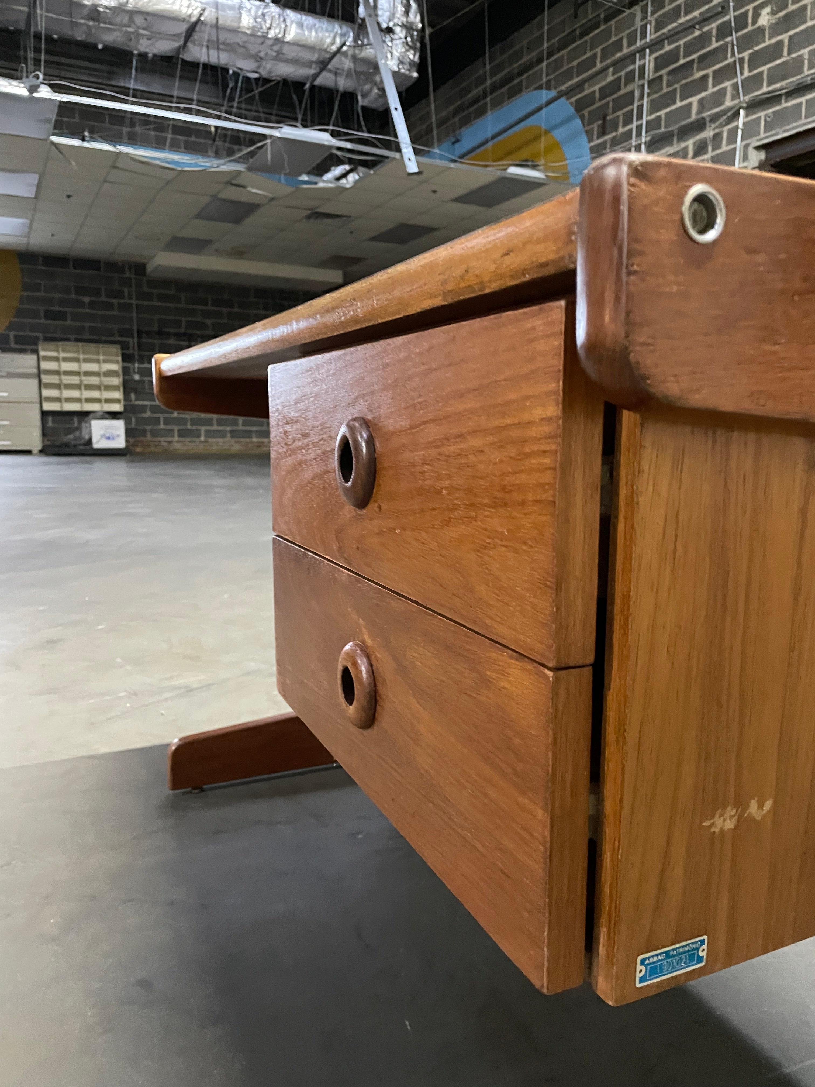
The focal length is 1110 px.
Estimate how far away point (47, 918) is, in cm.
91.3
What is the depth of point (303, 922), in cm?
91.2
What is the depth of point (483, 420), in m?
0.59
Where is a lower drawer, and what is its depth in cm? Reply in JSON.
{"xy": [450, 750], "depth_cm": 64.5}
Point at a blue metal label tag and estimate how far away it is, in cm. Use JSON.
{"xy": [670, 961], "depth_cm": 58.1}
